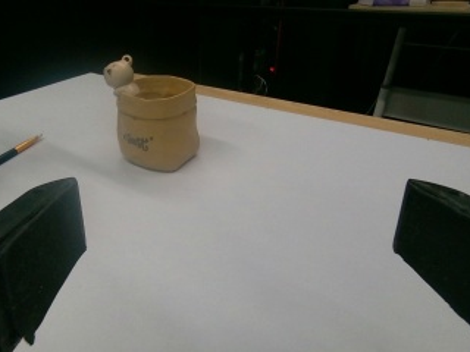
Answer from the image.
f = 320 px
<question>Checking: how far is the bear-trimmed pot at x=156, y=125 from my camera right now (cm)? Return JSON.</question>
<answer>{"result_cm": 28.5}</answer>
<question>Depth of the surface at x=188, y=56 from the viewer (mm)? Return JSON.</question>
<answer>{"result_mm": 1484}</answer>
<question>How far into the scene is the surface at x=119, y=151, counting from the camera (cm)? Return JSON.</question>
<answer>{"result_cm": 35.2}</answer>
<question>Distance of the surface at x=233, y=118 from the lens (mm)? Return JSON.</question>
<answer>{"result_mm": 438}</answer>
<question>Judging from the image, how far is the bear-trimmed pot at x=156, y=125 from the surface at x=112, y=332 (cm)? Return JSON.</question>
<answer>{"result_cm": 17.5}</answer>
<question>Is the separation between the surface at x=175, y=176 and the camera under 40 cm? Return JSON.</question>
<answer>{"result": true}</answer>
